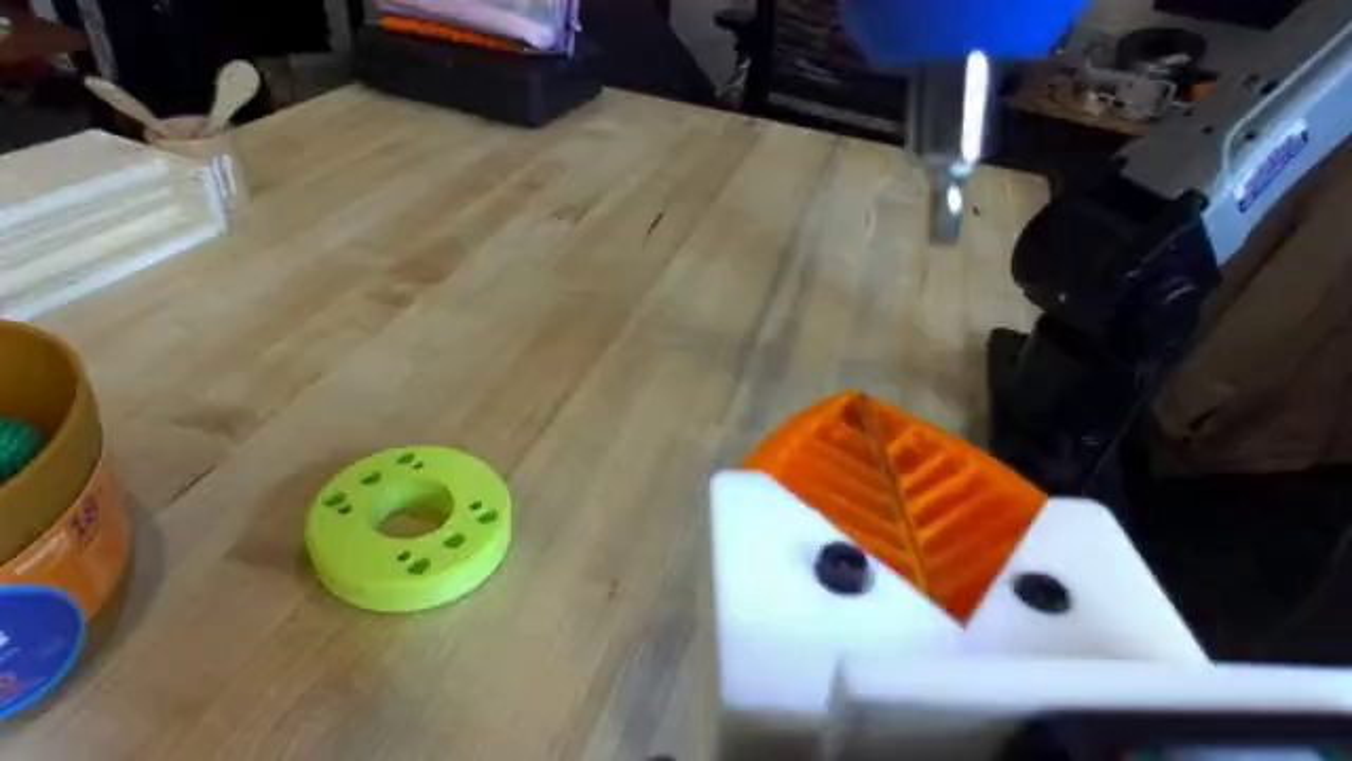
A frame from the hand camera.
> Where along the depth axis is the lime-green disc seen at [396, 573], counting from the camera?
318 millimeters
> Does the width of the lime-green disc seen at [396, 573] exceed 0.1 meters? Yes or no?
No
